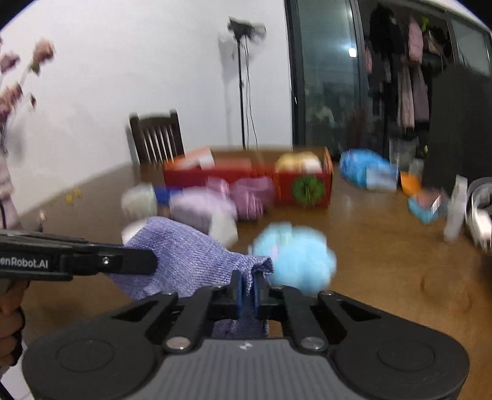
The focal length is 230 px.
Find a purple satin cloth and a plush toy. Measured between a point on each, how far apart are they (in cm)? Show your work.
Purple satin cloth: pixel (253, 195), depth ≈ 34.1 cm
Plush toy: pixel (304, 264), depth ≈ 20.0 cm
Gap in the image plane ≈ 8.9 cm
Depth gap = 34.1 - 20.0 = 14.1 cm
Straight-line distance = √(gap in the image plane² + depth gap²) = √(8.9² + 14.1²) = 16.7 cm
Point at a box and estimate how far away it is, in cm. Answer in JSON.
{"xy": [294, 188], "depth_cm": 37.5}
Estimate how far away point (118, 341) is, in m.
0.051
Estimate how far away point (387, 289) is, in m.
0.194
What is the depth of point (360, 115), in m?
1.283
